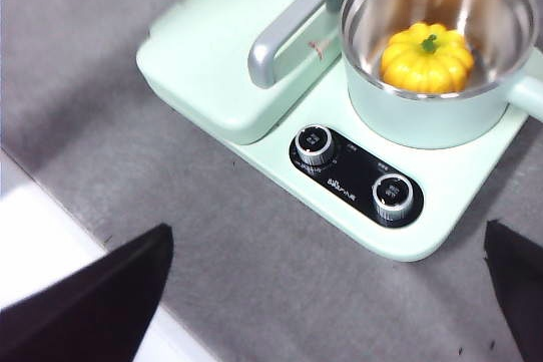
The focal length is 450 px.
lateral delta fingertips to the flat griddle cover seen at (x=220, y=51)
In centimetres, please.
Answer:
Just about 10.7 centimetres to the left.
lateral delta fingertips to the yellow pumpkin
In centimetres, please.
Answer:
Just about 8.4 centimetres to the right.
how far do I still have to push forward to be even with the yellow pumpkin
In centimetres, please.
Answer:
27.8 centimetres.
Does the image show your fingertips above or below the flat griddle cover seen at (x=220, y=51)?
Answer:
In the image, the fingertips are below the flat griddle cover seen at (x=220, y=51).
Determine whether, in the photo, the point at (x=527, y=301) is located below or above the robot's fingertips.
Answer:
In the photo, the point at (x=527, y=301) is below the robot's fingertips.
